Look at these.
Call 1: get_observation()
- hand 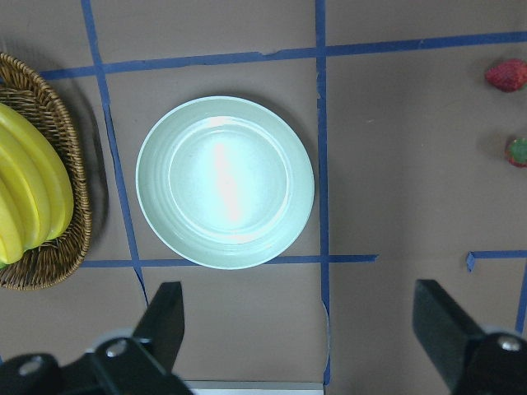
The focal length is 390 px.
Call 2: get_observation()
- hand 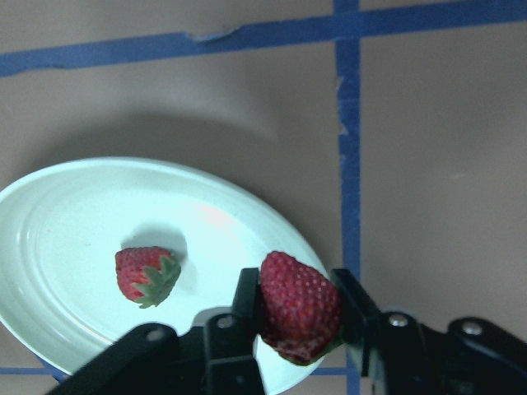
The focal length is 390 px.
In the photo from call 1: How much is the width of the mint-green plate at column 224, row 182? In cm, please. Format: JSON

{"answer_cm": 19.7}

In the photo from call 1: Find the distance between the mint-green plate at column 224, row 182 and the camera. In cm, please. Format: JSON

{"answer_cm": 43.7}

